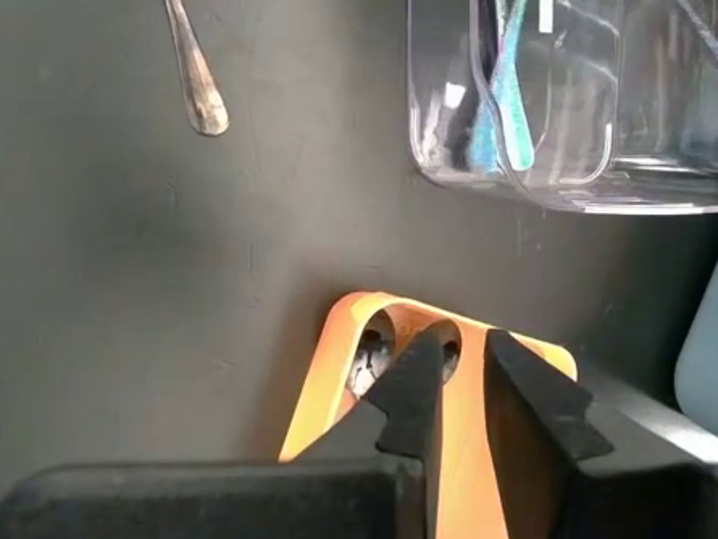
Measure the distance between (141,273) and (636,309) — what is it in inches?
12.73

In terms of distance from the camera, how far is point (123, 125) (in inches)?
9.92

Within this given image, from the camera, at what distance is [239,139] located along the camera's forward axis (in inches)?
10.53

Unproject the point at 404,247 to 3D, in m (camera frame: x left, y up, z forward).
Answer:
(-0.027, 0.013, 0.301)

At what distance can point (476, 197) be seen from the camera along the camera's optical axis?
31.0 cm

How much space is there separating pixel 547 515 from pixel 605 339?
321 mm

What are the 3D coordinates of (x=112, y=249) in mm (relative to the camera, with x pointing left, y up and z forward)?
(115, 9, 259)

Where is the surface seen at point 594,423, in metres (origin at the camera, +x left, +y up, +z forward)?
(-0.030, -0.020, 0.064)

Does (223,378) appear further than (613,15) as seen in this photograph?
No

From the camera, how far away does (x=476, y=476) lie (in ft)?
1.052

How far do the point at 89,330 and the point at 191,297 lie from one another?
47 millimetres

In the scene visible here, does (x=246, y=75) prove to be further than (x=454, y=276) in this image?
No

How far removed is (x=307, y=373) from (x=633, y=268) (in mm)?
240

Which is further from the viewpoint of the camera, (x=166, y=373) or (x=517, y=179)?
(x=517, y=179)

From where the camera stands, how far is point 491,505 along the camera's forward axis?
304 millimetres

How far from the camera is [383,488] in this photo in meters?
0.034

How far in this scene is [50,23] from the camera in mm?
239

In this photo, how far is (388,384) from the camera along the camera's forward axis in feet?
0.259

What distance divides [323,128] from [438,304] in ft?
0.397

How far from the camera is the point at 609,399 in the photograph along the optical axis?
36.5 centimetres
